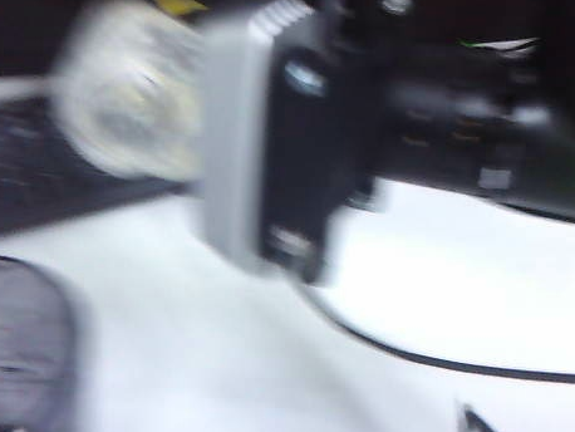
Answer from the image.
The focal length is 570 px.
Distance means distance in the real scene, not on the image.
how far is it pixel (393, 384) to pixel (437, 324)
0.060m.
How far into the scene is pixel (437, 324), counting from the camera?
0.343m.
In this image, which is closer: pixel (393, 384) or pixel (119, 226)?
Pixel (393, 384).
Is pixel (49, 215) further away from the camera than pixel (490, 220)? Write 1 for yes and 0 for no.
0
Depth of pixel (468, 371) from the viewer?
0.318m.
please estimate depth for pixel (376, 362)
0.311m.
